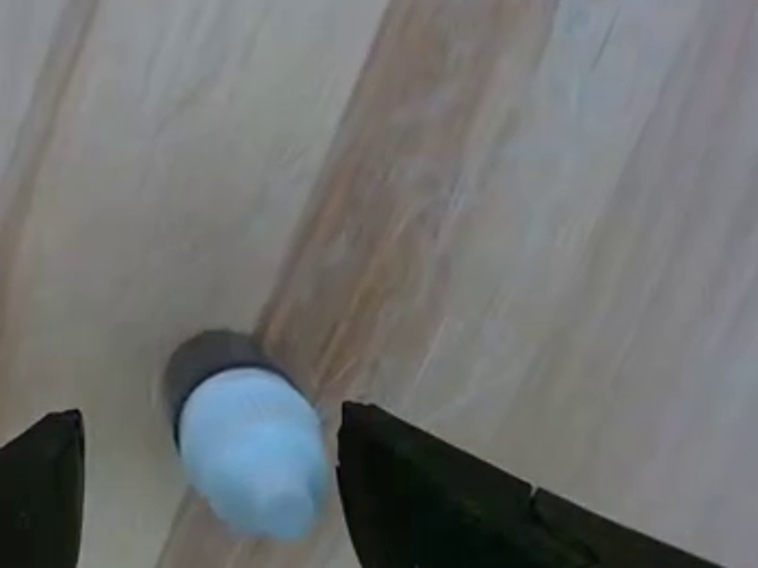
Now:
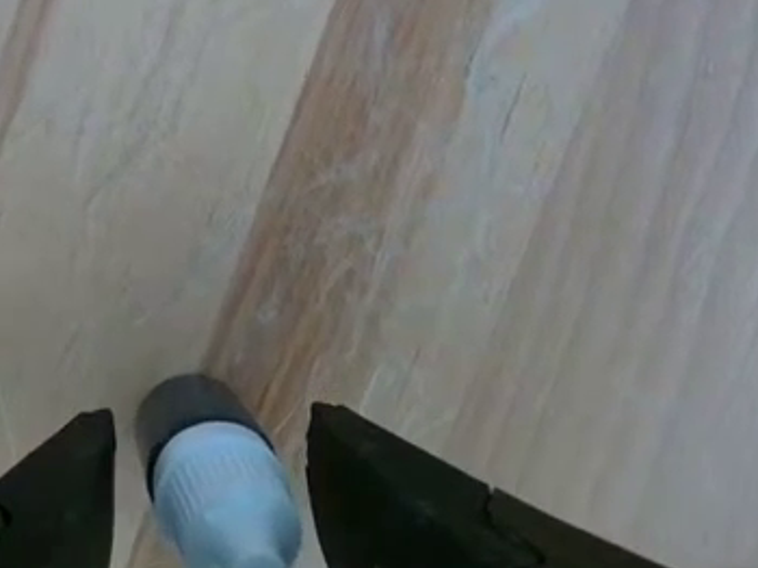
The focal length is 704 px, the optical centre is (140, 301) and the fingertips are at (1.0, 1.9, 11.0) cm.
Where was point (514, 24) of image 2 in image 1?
out of view
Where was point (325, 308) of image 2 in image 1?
[395, 251]
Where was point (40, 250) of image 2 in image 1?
[107, 180]
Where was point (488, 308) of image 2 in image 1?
[568, 256]
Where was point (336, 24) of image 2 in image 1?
out of view
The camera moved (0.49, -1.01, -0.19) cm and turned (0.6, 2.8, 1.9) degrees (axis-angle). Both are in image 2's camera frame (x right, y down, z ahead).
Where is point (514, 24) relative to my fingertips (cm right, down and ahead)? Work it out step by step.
Match in image 1: out of view, so can't triangulate
Estimated depth: about 11.8 cm
Right of the camera = (x - centre x) * depth / focal length = (514 - 140) * 11.8 / 704 = 6.3 cm
Down from the camera = (y - centre y) * depth / focal length = (24 - 301) * 11.8 / 704 = -4.6 cm
Offset = (right, down, depth) - fingertips = (6.3, -4.6, 11.8) - (1.0, 1.9, 11.0) = (5.3, -6.5, 0.8) cm
Is that point where the fingertips would close? no
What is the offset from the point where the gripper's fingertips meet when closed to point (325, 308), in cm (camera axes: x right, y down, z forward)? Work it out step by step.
Match in image 1: (395, 251)
Lens distortion: small
Corrected for the turn = (395, 251) rotated by (-0.6, -2.8, -1.9) degrees = (355, 251)
Disparity in y = 251 - 308 = -57 px
Pixels from centre = 251 - 301 = -50 px
Depth = (focal length * move down - pixels from centre * move ahead) / disparity = (704 * (-1.01) - (-50) * (-0.19)) / (-57) = (-711.04 - 9.5) / (-57) = -720.54 / (-57) = 12.6 cm
Right of the camera = (x - centre x) * depth / focal length = (325 - 140) * 12.6 / 704 = 3.3 cm
Down from the camera = (y - centre y) * depth / focal length = (308 - 301) * 12.6 / 704 = 0.1 cm
Offset = (right, down, depth) - fingertips = (3.3, 0.1, 12.6) - (1.0, 1.9, 11.0) = (2.3, -1.8, 1.6) cm
Is that point where the fingertips would close? no
